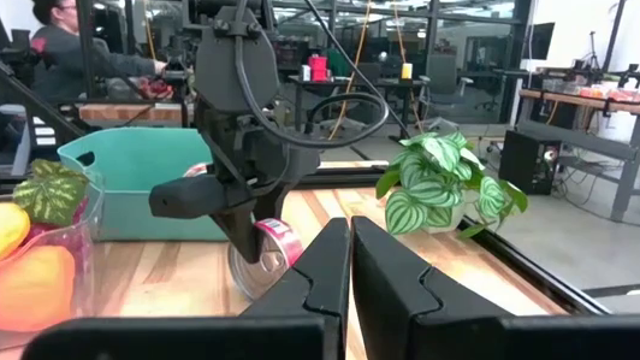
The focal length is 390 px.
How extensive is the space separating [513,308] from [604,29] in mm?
4522

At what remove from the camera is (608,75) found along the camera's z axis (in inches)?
136.21

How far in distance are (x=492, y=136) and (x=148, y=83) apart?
4.323 meters

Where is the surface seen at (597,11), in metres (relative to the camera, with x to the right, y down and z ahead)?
(2.737, -1.662, 3.811)

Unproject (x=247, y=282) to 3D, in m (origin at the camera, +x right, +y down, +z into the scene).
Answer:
(-0.075, 0.105, 0.406)

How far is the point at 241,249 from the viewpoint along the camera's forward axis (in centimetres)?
38.3

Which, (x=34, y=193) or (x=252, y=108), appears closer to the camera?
(x=252, y=108)

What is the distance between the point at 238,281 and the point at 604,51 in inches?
182.21

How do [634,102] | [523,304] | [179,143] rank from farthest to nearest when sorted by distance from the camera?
1. [634,102]
2. [179,143]
3. [523,304]

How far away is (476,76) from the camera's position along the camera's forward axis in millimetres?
4942

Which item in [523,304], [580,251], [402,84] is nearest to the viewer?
[523,304]

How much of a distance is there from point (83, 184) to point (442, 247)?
43.7 cm

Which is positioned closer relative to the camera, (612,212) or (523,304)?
(523,304)

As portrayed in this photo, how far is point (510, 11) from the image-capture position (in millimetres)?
4754

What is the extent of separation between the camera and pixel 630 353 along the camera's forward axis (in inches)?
1.39

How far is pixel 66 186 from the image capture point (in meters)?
0.368

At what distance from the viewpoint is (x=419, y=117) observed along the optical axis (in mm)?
4968

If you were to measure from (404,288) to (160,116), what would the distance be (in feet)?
5.449

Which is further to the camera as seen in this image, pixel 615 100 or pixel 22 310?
pixel 615 100

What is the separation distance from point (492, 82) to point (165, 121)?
178.74 inches

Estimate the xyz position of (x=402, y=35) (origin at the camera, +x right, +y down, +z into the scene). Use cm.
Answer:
(99.2, -174.0, 469.2)

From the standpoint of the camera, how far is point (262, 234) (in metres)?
0.382

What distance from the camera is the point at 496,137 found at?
15.888 feet
